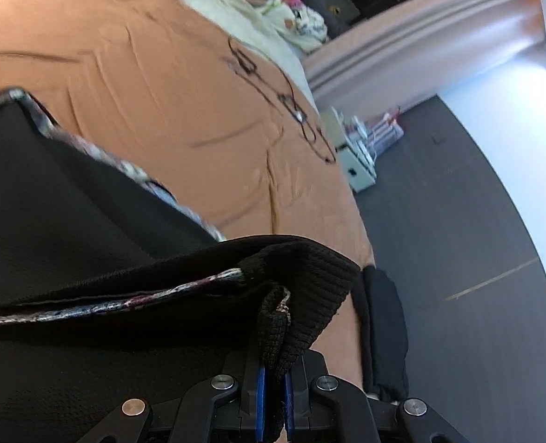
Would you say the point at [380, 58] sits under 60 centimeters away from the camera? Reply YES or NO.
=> NO
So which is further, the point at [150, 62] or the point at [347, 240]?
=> The point at [347, 240]
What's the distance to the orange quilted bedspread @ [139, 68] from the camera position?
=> 36.6 centimeters
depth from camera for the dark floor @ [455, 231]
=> 132.5 centimeters
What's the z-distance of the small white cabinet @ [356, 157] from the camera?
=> 157.1 centimeters
